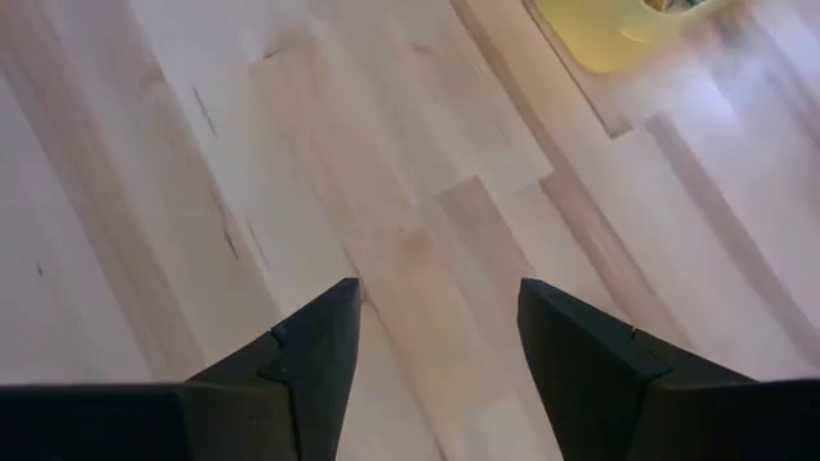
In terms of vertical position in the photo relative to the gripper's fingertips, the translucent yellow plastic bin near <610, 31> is further up.
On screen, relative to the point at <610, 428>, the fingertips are higher.
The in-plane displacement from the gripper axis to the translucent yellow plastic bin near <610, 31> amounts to 122 millimeters right and 83 millimeters up.
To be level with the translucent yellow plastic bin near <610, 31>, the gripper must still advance 206 millimeters.
